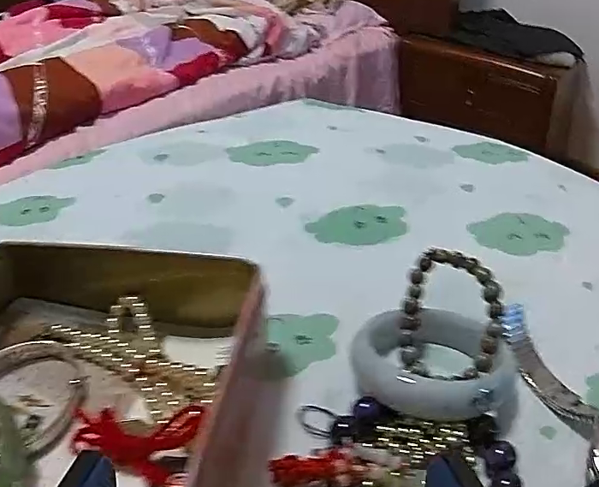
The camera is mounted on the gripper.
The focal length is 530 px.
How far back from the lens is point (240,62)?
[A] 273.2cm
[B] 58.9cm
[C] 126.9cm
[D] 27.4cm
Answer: C
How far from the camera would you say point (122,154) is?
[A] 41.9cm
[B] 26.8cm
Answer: A
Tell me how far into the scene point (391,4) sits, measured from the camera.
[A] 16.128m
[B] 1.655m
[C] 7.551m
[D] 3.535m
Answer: B
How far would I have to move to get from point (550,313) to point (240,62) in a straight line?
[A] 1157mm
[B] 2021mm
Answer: A
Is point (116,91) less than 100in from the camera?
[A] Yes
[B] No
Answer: A
